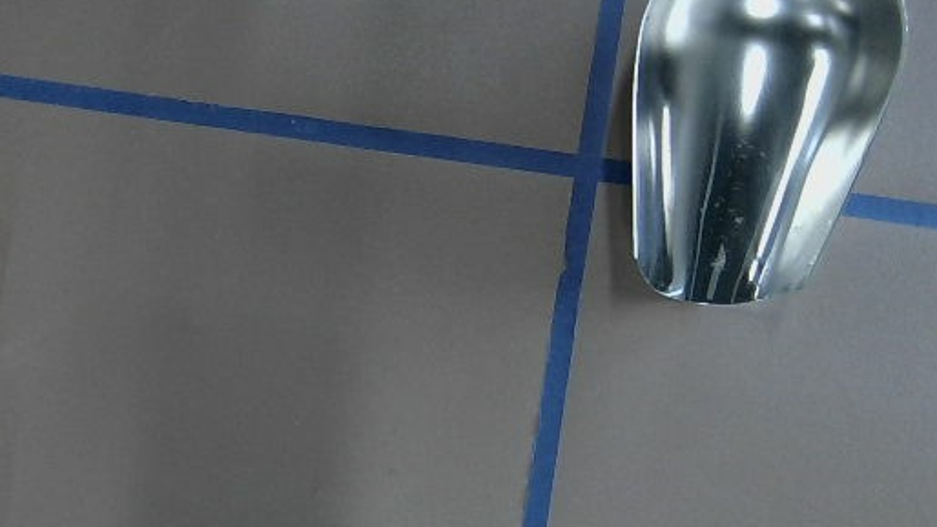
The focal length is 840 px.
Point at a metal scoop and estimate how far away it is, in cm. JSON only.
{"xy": [775, 28], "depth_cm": 31.0}
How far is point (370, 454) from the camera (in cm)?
34.7
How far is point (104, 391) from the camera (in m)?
0.353
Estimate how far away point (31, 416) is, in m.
0.353
